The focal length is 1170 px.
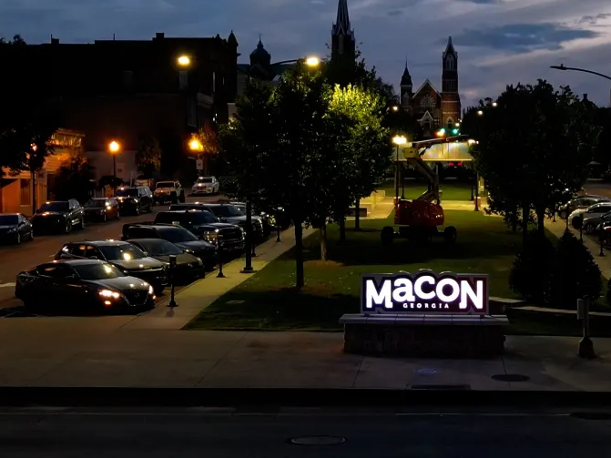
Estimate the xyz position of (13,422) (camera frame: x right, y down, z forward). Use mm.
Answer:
(-4225, 2809, 17432)

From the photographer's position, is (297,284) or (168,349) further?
(297,284)

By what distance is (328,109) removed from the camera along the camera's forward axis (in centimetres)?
3759

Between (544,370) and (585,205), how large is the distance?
5084 centimetres

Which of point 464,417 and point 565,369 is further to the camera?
point 565,369

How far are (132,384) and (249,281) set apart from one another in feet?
56.4

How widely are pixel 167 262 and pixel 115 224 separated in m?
30.1

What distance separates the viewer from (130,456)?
47.6 ft

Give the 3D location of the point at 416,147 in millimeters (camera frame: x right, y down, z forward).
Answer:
(7238, -5310, 75458)

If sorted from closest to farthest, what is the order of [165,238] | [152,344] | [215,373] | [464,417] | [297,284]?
1. [464,417]
2. [215,373]
3. [152,344]
4. [297,284]
5. [165,238]

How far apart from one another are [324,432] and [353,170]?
22.3 m

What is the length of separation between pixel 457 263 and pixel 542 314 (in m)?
12.7

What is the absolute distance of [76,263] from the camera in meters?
31.0

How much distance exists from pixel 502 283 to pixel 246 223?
44.4ft

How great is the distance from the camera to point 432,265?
39529 millimetres

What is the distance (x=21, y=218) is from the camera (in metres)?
56.5

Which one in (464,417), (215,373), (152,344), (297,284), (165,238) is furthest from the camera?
(165,238)

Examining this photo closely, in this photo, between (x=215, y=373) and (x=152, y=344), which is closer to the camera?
(x=215, y=373)

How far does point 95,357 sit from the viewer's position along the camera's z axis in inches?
904

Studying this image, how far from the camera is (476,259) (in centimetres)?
4216

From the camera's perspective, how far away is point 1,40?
51382 mm

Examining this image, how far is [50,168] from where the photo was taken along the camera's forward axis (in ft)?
263

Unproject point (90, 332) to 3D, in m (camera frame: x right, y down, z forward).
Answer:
(-4.77, 2.32, 26.63)
